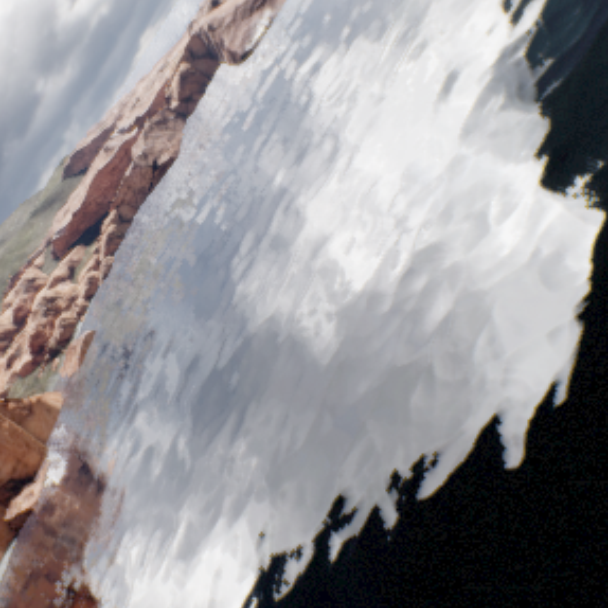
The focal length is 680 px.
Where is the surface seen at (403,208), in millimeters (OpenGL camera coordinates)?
(7458, 7738, -56512)

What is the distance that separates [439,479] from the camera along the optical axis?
38.8 metres

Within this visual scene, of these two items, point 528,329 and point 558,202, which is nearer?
point 528,329

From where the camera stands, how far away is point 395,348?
157 feet

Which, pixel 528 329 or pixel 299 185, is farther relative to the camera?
pixel 299 185

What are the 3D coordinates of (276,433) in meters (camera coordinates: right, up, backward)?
(-2.50, -9.91, -54.17)

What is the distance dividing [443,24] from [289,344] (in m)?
35.3

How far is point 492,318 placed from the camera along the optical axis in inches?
1654

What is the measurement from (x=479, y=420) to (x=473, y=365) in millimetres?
3653

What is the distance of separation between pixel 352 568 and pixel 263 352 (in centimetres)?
2578

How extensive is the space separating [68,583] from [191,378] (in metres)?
25.8

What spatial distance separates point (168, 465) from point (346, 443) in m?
26.9

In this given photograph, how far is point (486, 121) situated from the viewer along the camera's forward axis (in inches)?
2105

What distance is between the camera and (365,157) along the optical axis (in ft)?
221

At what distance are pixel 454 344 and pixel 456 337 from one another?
424 millimetres

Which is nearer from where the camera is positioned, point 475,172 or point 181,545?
point 475,172

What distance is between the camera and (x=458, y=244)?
48.3 m

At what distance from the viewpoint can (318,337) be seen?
56559 millimetres

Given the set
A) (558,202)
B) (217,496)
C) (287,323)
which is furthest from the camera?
(287,323)

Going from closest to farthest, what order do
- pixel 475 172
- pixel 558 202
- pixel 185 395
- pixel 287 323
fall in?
pixel 558 202
pixel 475 172
pixel 287 323
pixel 185 395

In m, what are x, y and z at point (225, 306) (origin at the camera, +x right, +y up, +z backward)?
(-9.18, -0.17, -76.92)

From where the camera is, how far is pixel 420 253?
5125 cm

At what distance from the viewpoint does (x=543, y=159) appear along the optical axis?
4586 centimetres
